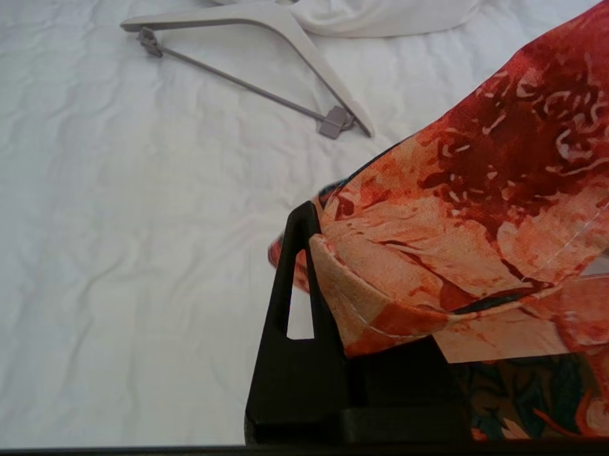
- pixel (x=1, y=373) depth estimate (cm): 41.3
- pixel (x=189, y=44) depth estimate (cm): 67.0
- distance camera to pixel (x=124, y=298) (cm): 46.6
